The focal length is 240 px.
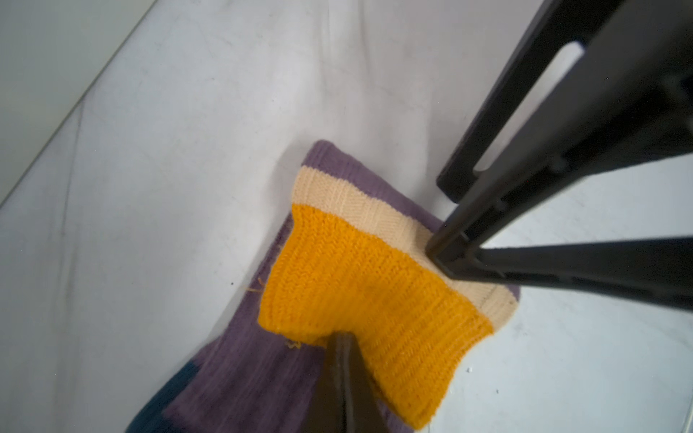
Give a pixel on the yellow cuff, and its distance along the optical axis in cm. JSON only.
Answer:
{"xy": [356, 280], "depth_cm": 8.7}

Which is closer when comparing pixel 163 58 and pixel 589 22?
pixel 589 22

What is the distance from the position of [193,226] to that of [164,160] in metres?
0.03

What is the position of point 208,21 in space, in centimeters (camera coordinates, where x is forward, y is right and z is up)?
(11.5, -6.4, 8.3)

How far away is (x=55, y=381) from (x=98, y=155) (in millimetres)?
84

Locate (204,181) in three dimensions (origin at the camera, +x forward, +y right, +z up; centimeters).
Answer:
(10.6, -6.1, 1.2)

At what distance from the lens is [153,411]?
86 mm

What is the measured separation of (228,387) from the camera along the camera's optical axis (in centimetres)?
8.8

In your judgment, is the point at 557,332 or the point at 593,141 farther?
the point at 557,332

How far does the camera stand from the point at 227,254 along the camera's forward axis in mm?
103

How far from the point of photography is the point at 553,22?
0.227ft

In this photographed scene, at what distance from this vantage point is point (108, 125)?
0.10 m

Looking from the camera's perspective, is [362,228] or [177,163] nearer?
[362,228]

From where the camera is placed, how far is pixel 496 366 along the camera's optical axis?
0.11 metres

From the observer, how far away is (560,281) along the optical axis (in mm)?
64

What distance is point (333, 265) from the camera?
0.281ft

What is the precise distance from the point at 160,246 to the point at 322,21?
122 mm

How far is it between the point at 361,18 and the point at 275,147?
7.6 centimetres
